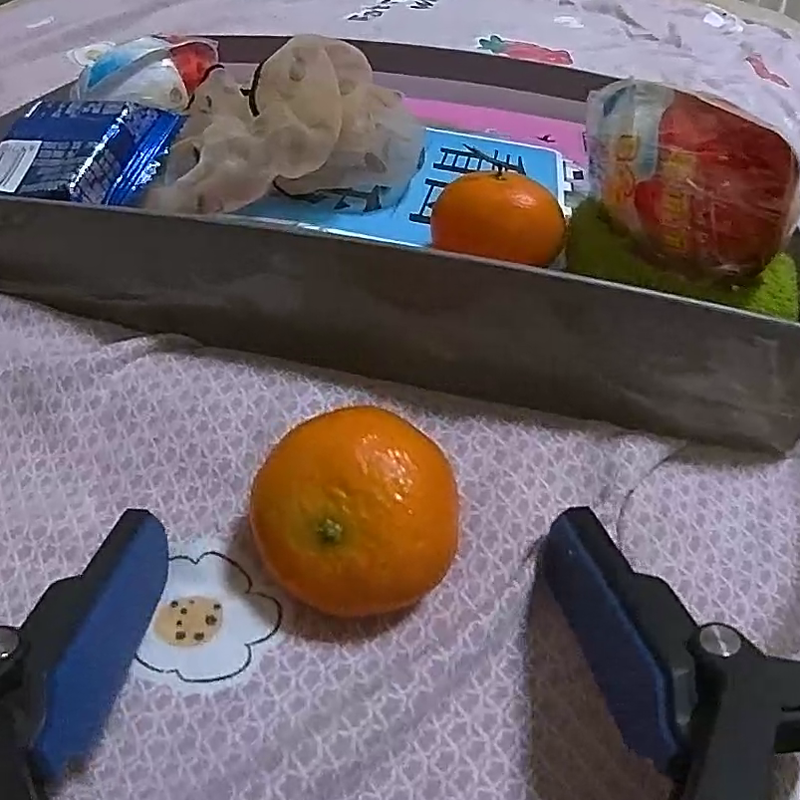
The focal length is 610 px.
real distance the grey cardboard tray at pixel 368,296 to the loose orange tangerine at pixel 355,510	2.2 inches
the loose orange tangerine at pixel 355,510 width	1.5 inches
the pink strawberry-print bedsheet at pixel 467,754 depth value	3.5 inches
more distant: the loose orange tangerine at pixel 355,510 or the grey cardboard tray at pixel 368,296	the grey cardboard tray
